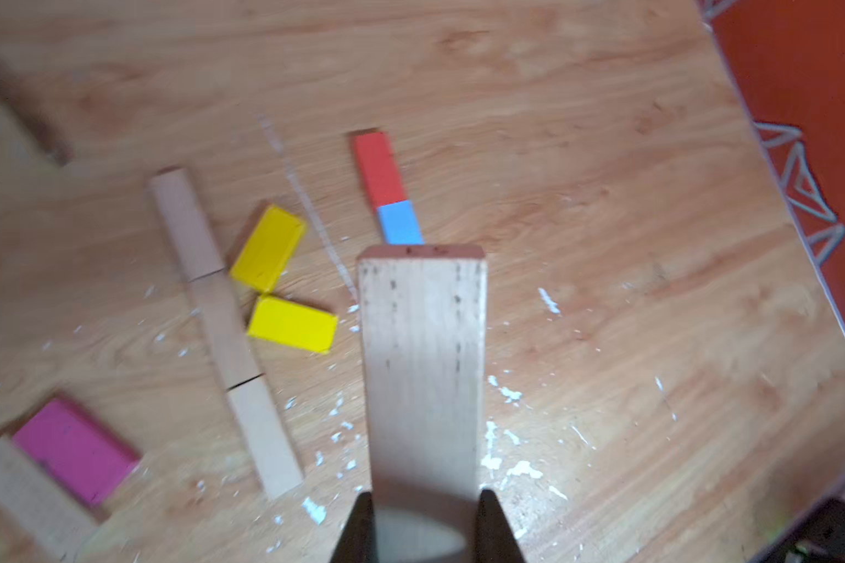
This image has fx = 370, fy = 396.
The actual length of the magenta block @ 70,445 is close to 6 centimeters.
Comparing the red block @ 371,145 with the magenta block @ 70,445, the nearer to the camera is the magenta block.
